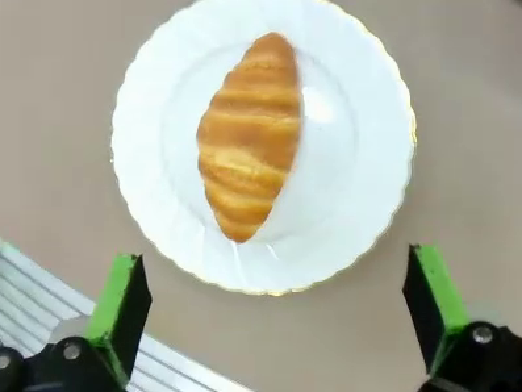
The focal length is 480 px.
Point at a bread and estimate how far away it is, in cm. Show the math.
Position in the image: (251, 136)
Edge pixels: (213, 210), (294, 49)
Apparent size = sqrt((294 - 213)^2 + (210 - 49)^2) = 180 px
Real size: about 12.5 cm
Depth = focal length * real size / apparent size = 480 * 12.5 / 180 = 33.3 cm
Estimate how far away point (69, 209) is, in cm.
39.1
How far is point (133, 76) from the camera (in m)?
0.35
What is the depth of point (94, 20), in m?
0.37
